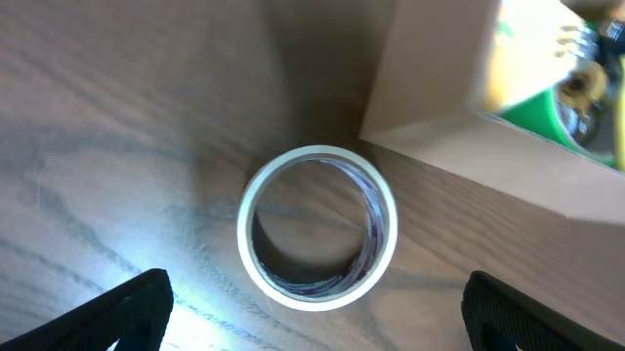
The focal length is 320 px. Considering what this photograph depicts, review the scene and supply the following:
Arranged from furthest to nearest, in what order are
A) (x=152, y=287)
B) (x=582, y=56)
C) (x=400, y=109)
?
1. (x=582, y=56)
2. (x=400, y=109)
3. (x=152, y=287)

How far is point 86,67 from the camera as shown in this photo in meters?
0.162

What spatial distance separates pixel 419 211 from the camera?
216 mm

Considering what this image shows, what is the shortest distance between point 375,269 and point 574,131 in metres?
0.153

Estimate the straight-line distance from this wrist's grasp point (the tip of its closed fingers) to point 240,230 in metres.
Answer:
0.071

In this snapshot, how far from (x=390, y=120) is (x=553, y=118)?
3.95 inches

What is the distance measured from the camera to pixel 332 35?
19.8cm

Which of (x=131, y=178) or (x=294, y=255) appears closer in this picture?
(x=131, y=178)

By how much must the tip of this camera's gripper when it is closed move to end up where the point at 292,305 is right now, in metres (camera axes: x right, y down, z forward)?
(-0.011, 0.035, 0.073)

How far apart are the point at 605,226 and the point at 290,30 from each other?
303 millimetres

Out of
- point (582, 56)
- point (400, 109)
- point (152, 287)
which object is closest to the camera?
point (152, 287)

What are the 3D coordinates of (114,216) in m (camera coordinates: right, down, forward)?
(-0.106, 0.022, 0.167)

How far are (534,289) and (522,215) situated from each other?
0.059 meters

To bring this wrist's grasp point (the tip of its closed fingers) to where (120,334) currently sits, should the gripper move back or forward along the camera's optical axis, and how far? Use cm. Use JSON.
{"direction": "back", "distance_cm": 2.2}

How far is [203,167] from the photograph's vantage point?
17.8 centimetres

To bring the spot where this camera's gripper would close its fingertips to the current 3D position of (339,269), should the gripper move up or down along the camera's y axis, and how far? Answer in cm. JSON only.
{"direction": "down", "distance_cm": 2.5}

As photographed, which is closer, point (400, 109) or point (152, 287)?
point (152, 287)

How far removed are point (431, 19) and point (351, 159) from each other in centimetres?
8.0

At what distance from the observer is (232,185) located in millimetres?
183

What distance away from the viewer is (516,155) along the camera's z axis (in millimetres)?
143

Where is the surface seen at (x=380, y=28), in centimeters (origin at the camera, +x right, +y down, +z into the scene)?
(4.3, -9.7, 20.7)

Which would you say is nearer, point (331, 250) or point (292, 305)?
point (292, 305)

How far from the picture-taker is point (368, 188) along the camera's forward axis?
191 mm

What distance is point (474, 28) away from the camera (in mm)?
117

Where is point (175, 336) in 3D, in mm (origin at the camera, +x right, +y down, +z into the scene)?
(-78, 90, 175)

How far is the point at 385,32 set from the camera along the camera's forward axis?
208mm

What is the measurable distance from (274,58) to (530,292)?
0.257m
